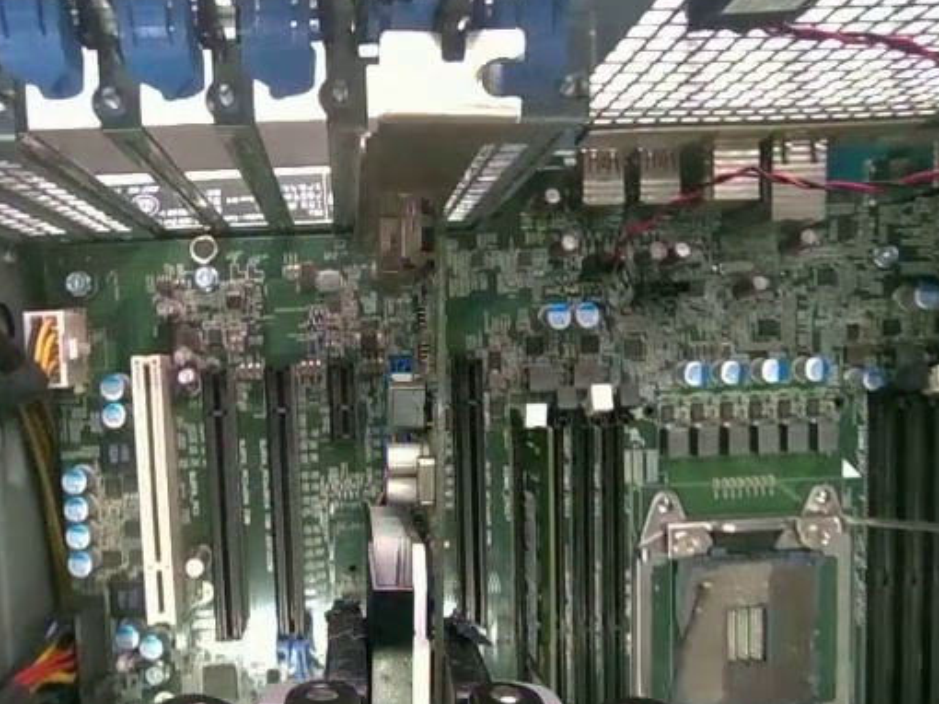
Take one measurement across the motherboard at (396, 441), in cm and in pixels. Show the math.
Actual size ≈ 27.7 cm
Opposite edges: (60, 428), (873, 460)
Size in the image = √((873 - 60)² + (460 - 428)²) = 814 px
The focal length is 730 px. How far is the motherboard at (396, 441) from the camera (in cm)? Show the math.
Distance = focal length × actual size / size in the image = 730 × 27.7 / 814 = 24.8 cm
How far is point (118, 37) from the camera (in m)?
0.123
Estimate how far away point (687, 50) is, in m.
0.150
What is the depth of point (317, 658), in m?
0.245
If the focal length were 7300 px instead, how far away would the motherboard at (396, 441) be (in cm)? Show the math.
Distance = focal length × actual size / size in the image = 7300 × 27.7 / 814 = 248.4 cm
